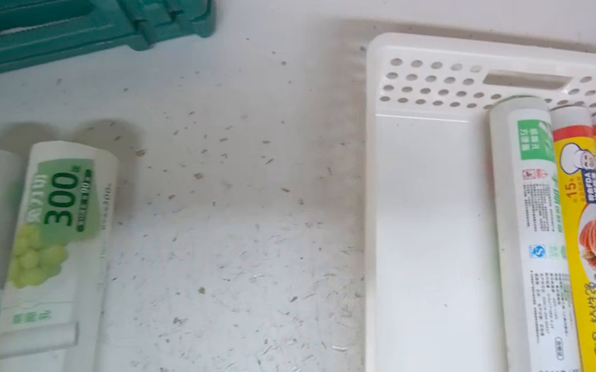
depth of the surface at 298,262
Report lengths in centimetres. 30.6 cm, roughly.
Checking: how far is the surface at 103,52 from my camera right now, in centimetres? It's roughly 35.5 cm from the lens.
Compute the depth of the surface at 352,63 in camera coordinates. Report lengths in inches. 13.8 in from the camera.
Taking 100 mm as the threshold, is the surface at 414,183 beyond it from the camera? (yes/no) yes
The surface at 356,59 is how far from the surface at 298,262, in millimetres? Around 172 mm, point to point.
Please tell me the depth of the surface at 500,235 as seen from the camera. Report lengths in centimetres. Somewhere near 28.2 cm.
